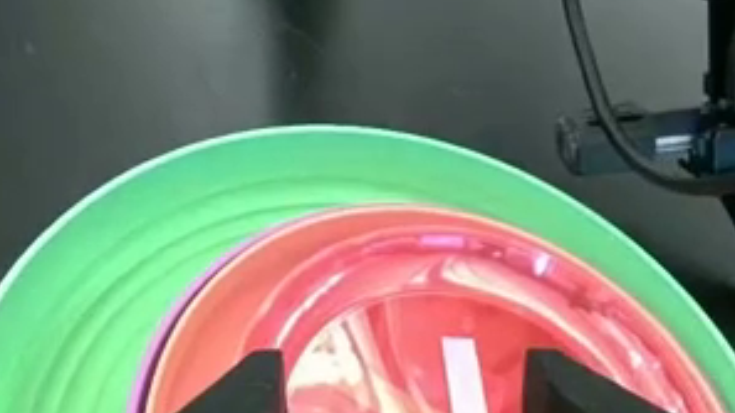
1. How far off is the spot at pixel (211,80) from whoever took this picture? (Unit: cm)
It's roughly 37.7 cm from the lens.
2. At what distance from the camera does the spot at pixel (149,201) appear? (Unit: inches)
The spot at pixel (149,201) sits about 10.7 in away.
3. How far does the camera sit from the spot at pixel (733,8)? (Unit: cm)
Its depth is about 32.3 cm.
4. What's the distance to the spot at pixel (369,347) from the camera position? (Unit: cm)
It's 25.8 cm away.
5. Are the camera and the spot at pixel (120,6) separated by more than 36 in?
no
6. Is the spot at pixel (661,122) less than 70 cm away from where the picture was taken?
yes
